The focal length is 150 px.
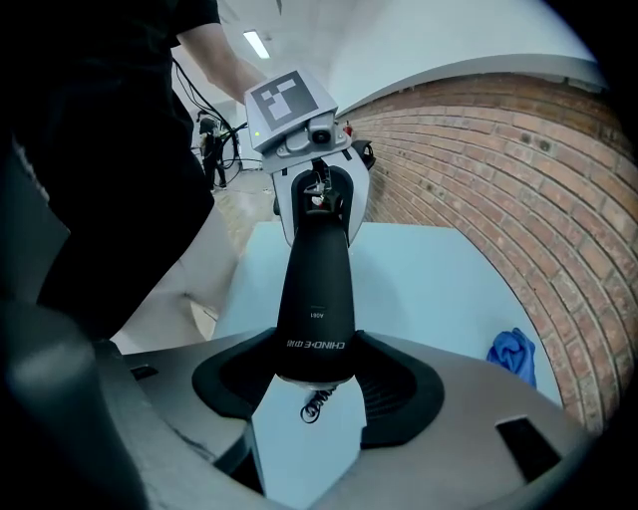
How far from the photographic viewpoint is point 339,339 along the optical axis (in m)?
0.098

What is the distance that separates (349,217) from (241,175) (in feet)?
13.636

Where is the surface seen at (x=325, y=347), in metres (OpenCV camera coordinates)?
(0.004, 0.064, 0.095)

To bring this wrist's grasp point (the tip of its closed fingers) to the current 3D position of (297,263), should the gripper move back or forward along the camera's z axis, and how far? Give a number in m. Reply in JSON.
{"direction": "forward", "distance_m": 0.021}

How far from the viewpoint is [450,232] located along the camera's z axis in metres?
0.471

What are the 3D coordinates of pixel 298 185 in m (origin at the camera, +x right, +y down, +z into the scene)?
(-0.025, -0.081, 0.166)

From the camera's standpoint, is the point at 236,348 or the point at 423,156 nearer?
the point at 236,348

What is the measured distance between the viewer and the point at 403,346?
0.073 m

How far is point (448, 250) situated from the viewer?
39.2 cm

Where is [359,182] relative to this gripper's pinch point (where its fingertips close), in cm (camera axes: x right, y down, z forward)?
(5.1, -13.3, 4.8)

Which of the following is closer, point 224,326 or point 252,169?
point 224,326

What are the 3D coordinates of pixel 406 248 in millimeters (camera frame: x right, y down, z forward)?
(239, -19, 383)

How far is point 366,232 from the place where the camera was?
0.422m

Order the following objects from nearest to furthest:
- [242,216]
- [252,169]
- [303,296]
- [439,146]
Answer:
[303,296], [439,146], [242,216], [252,169]

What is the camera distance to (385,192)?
110.0cm

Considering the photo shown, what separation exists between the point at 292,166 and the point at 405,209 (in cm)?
93.8

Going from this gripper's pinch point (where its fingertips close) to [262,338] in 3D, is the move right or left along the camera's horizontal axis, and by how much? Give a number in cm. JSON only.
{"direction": "left", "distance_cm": 3.2}

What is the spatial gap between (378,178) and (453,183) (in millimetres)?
792

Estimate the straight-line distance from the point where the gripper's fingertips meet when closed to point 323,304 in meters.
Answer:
0.020

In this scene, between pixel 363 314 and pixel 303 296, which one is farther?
pixel 363 314

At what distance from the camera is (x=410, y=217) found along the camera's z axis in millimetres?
825

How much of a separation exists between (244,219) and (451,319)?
2.090 m

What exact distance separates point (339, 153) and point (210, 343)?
20.2cm

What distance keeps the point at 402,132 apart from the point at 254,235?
1147 millimetres

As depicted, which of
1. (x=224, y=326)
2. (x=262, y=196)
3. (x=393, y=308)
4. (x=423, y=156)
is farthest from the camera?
(x=262, y=196)

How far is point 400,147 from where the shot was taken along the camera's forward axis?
2.750 feet

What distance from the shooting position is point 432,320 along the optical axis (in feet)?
0.769
